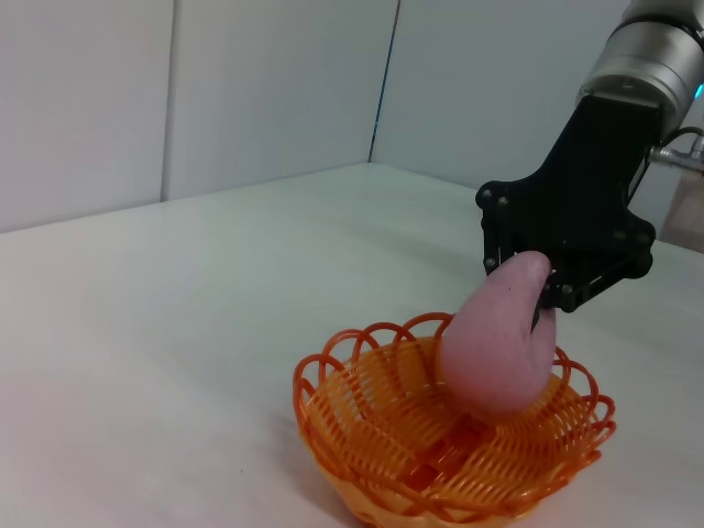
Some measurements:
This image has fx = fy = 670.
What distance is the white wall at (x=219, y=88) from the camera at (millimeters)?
About 560 mm.
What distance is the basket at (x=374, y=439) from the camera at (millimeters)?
About 289 mm.
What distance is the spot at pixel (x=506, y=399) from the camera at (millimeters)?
About 260 mm.
